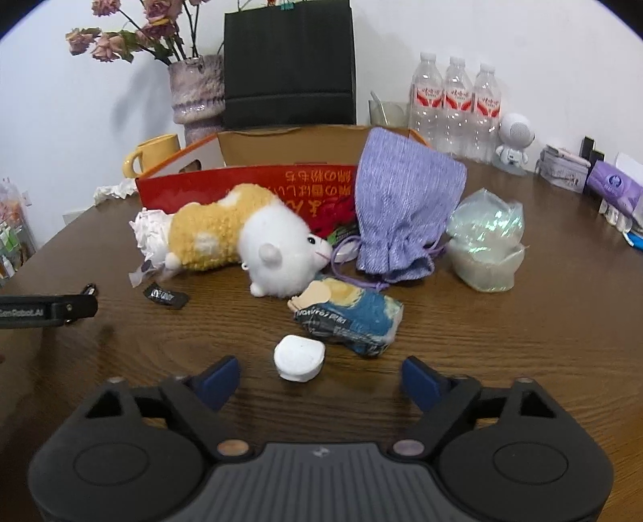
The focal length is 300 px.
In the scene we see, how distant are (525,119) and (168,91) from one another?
85.1cm

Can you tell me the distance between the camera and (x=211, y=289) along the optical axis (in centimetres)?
23.2

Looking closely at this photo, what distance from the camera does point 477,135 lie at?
499mm

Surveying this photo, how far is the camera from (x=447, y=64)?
0.448 metres

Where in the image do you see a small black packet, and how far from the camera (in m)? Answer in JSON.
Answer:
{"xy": [164, 297], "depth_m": 0.214}

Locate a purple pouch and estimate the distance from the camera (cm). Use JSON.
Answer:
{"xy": [402, 209], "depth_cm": 20.6}

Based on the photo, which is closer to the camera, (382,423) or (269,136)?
(382,423)

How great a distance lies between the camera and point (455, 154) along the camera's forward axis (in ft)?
1.800

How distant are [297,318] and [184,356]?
0.264 feet

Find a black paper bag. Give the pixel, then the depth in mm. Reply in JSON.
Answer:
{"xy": [289, 68], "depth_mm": 436}

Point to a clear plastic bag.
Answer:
(486,241)

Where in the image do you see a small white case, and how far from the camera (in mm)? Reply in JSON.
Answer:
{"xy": [299, 357], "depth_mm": 164}

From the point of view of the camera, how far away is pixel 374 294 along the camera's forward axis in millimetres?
190

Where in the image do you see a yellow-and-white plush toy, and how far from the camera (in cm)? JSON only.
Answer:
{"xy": [241, 237], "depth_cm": 22.0}

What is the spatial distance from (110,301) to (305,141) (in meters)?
0.367

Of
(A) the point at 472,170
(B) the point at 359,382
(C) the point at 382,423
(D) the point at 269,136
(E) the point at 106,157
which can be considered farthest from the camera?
(E) the point at 106,157

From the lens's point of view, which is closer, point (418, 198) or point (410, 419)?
point (410, 419)

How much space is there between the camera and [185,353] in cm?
18.1

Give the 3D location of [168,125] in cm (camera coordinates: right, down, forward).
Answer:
(-41.5, -44.3, 64.1)

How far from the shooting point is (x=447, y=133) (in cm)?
51.6

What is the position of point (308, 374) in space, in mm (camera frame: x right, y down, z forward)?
(-7, 46, 159)

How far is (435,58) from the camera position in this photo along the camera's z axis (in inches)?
16.81

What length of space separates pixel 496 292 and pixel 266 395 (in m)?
0.193
